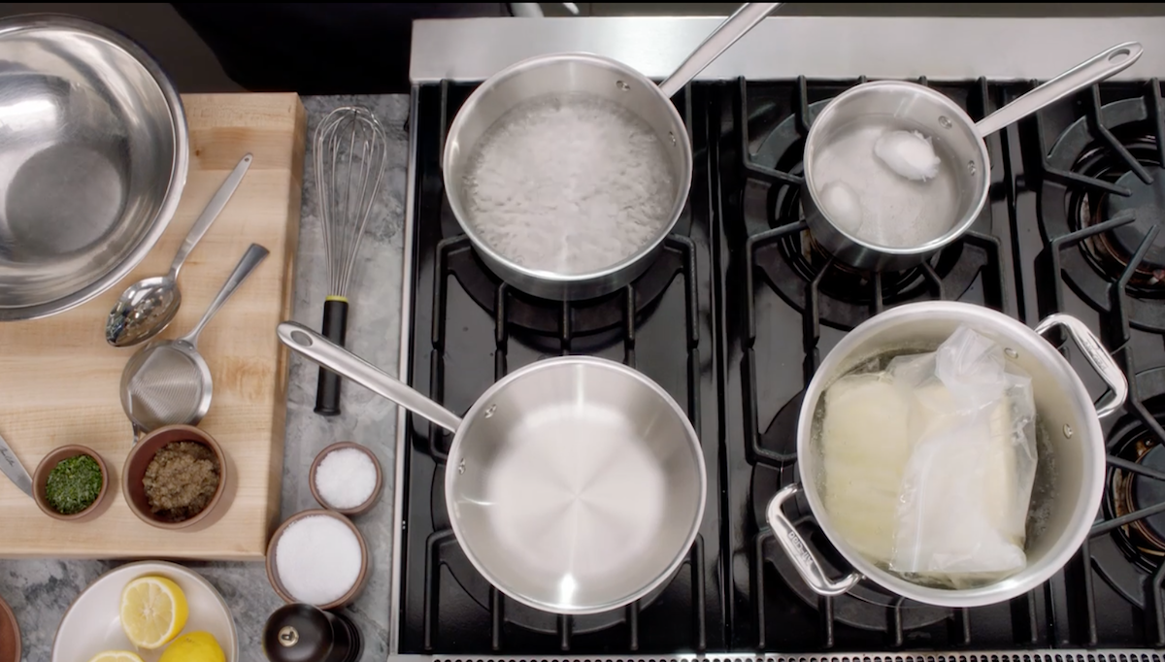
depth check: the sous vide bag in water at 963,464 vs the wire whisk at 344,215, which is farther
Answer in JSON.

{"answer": "wire whisk"}

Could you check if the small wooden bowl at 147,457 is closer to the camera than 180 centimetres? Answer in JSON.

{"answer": true}

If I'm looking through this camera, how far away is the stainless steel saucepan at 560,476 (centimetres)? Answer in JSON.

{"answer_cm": 88.1}

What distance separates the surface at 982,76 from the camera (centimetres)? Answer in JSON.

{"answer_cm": 92.8}

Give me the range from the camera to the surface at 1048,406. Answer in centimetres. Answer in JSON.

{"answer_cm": 78.9}

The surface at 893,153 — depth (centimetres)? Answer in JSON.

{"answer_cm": 86.6}

